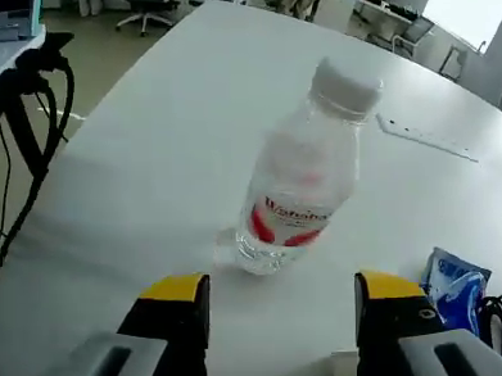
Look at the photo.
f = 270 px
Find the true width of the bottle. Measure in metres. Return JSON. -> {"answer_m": 0.054}
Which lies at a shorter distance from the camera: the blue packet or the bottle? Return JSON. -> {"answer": "bottle"}
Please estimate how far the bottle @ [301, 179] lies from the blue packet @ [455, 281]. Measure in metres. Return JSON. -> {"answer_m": 0.208}
